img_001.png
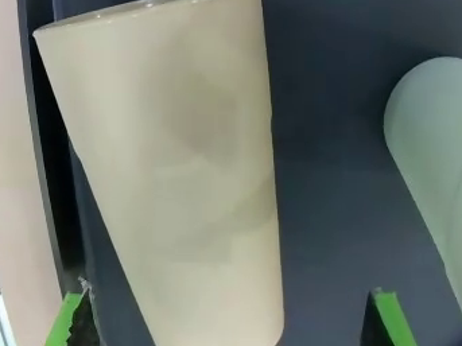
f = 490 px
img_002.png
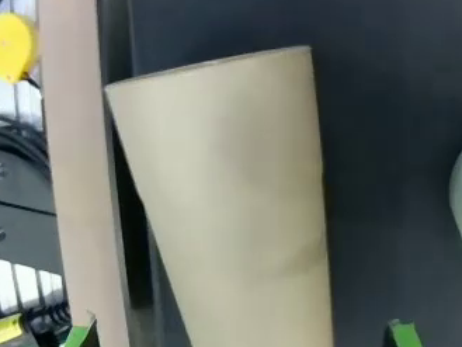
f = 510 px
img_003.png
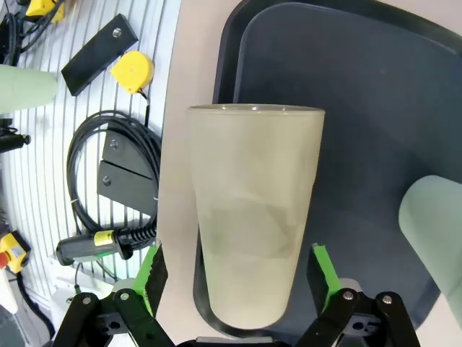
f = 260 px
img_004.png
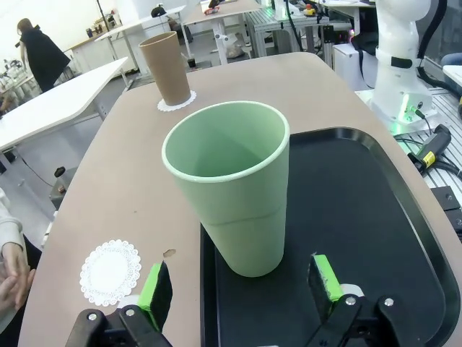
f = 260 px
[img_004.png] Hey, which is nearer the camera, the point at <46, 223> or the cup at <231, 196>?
the cup at <231, 196>

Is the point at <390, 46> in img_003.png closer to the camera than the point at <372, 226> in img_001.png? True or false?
true

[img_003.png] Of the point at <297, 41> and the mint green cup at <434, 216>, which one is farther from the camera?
the point at <297, 41>

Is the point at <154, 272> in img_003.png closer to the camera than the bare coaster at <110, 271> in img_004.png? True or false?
true

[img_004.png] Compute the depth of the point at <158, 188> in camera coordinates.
39.0cm

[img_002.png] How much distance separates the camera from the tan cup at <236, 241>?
18.7cm

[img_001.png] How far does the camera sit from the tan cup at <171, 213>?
16.9cm

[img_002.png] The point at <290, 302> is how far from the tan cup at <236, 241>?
3.7cm

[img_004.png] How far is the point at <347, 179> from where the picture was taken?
32.4cm

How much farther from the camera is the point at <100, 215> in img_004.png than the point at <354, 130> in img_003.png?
18.0cm

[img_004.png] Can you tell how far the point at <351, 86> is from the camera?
176.6cm

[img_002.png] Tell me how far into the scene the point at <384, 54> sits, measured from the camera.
23.4cm

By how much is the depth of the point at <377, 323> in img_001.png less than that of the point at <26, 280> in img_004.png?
24.7cm

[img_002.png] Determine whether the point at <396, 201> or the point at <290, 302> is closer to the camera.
the point at <290, 302>

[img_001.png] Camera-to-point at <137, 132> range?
15.4cm

